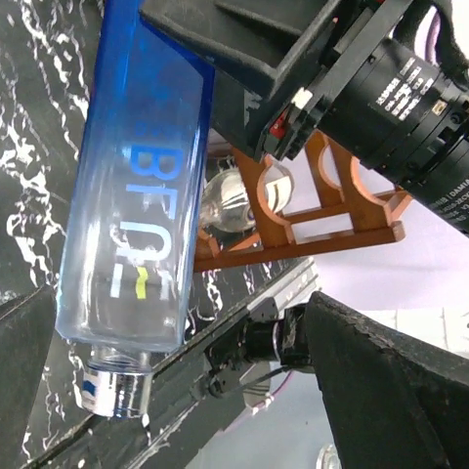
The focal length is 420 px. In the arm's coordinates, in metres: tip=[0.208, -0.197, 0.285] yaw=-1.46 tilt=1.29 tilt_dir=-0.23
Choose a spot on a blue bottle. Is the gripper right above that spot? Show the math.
Blue bottle: at (131, 229)
Where the gripper would land: (81, 300)
Offset right in the image: about 0.013 m
Offset up in the image: about 0.032 m
Image right, in the arm's axes = (cos(yaw), sin(yaw)) = (cos(-1.46), sin(-1.46)) = (0.111, -0.994)
Image up, in the arm's axes = (-sin(yaw), cos(yaw)) = (0.994, 0.111)
Move = offset right * image right + offset up * image up = 0.013 * (0.111, -0.994) + 0.032 * (0.994, 0.111) = (0.033, -0.009) m
Goal = tip + move = (0.208, -0.197) + (0.033, -0.009) = (0.241, -0.206) m
Distance to move = sqrt(0.033^2 + (-0.009)^2) = 0.034 m
Lined up (within 0.02 m)? 0.034 >= 0.02, so no
